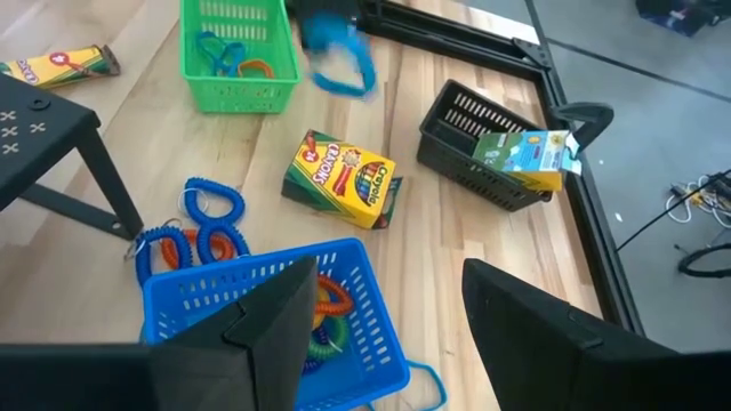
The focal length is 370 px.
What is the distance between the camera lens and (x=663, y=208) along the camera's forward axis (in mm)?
1861

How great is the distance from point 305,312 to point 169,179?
0.999 ft

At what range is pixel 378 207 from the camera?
354 millimetres

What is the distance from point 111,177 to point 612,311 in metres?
0.462

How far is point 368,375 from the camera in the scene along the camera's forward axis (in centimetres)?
28.4

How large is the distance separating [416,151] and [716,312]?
6.288 feet

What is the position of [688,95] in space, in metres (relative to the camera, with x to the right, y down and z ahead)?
(2.353, -0.813, 2.649)

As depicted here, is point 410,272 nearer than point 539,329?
No

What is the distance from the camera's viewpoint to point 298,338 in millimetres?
85

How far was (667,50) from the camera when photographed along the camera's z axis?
2993 millimetres

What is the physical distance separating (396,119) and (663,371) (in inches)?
17.44

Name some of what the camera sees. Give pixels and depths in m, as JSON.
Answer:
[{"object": "blue tray", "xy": [326, 303], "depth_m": 0.283}]

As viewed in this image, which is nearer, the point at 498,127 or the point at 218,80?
the point at 218,80

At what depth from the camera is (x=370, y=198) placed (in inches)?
14.04

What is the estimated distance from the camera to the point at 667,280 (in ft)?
5.263

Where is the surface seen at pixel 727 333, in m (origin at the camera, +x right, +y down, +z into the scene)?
(1.509, 0.521, 1.523)

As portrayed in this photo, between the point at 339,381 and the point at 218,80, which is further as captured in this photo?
the point at 218,80

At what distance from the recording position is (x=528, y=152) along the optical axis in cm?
39.4
